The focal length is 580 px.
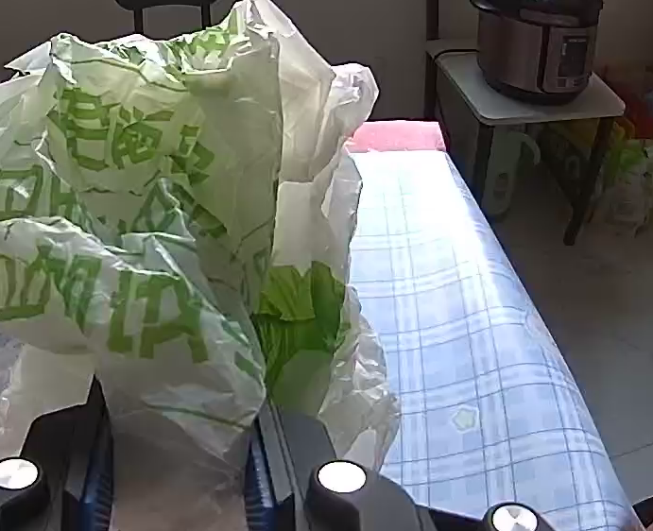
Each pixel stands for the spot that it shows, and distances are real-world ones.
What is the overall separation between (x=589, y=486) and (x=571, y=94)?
1028 mm

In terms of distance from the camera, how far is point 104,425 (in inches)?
3.38

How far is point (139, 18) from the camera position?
1090 millimetres

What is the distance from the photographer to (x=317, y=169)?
11.2cm

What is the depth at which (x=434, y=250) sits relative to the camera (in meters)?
0.46

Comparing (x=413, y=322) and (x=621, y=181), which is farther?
(x=621, y=181)

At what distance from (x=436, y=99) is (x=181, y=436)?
1.50 metres

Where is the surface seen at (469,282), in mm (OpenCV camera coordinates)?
(107, 14, 423)

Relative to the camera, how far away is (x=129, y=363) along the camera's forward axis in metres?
0.09

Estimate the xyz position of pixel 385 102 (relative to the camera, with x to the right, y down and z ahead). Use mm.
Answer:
(170, -432, 1534)

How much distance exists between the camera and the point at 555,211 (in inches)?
61.34

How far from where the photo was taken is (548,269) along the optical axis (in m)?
1.42

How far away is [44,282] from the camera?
0.268 ft

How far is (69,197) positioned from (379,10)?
139.2 cm

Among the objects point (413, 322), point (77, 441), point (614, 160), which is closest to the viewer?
point (77, 441)

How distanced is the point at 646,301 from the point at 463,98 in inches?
27.70

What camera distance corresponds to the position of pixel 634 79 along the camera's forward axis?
4.921 feet

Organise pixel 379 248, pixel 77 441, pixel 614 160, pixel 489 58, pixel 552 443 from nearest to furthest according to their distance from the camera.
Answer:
pixel 77 441 → pixel 552 443 → pixel 379 248 → pixel 489 58 → pixel 614 160

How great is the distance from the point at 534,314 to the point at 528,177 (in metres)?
1.30

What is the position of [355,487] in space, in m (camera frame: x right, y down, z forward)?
(0.005, 0.031, 0.077)

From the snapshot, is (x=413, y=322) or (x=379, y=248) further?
(x=379, y=248)

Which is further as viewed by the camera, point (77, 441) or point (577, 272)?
point (577, 272)

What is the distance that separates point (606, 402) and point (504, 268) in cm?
91.6
